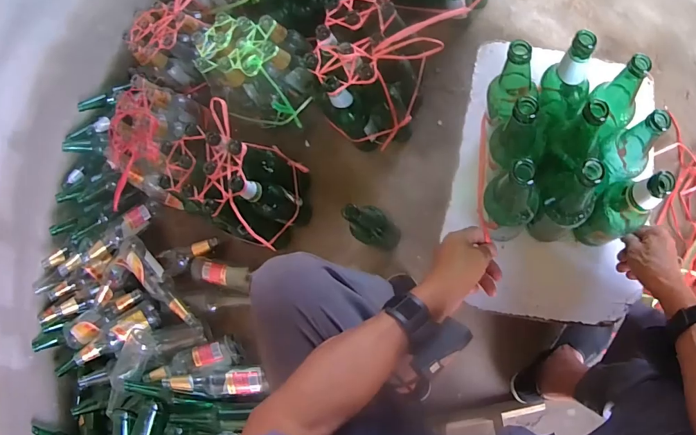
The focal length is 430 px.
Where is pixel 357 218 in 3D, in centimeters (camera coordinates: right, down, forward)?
(1.4, 0.1, 66.4)

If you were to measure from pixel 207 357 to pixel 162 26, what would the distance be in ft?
2.512

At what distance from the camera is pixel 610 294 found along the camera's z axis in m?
0.551

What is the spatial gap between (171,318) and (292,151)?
51.8cm

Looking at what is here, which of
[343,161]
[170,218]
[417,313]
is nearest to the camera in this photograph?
[417,313]

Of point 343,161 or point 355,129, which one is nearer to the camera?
point 355,129

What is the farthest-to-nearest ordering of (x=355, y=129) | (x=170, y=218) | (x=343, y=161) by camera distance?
(x=170, y=218), (x=343, y=161), (x=355, y=129)

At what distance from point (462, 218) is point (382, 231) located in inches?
6.60

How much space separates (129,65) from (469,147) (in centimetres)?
111.0

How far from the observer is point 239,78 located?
2.778ft

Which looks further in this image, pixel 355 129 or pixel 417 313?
pixel 355 129

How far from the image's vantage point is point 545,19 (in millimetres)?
882

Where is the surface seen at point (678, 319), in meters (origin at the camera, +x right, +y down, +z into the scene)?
(0.347, 0.125, 0.353)

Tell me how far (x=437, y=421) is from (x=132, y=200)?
2.995ft

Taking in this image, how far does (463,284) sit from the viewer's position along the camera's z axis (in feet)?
1.579

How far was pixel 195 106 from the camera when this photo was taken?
0.979 m

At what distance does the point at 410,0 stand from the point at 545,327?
0.790 m

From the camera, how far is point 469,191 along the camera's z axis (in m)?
0.618

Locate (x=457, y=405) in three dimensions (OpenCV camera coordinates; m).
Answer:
(0.199, 0.386, 0.786)

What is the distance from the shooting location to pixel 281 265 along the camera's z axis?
460mm

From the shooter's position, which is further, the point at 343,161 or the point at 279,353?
the point at 343,161

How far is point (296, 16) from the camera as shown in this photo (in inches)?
35.49

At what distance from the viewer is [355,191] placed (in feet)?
3.095
